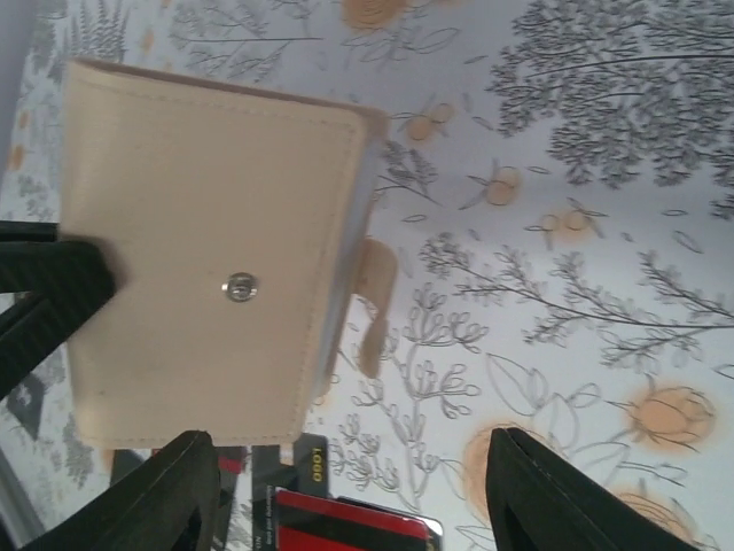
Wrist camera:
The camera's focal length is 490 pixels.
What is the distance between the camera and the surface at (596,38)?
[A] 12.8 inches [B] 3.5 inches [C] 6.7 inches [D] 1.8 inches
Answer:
C
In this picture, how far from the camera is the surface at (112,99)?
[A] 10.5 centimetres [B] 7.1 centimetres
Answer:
A
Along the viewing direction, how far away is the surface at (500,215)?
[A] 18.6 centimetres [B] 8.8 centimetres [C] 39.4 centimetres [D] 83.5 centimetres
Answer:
A
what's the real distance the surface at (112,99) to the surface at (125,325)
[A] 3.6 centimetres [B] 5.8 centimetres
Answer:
B
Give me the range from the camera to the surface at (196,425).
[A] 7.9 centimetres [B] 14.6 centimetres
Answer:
B
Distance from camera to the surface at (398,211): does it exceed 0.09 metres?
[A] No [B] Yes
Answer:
B
